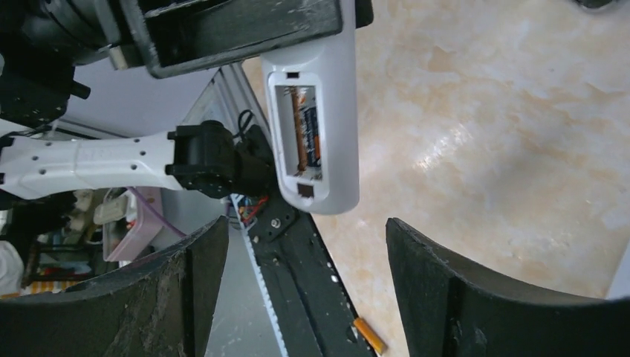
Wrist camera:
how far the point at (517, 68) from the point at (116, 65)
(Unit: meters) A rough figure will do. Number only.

0.33

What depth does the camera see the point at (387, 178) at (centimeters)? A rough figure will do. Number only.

37

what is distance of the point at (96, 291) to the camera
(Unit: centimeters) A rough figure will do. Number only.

7

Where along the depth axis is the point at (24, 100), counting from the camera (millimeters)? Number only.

216

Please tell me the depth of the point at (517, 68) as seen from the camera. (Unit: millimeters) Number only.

302

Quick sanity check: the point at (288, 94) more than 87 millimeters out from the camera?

Yes

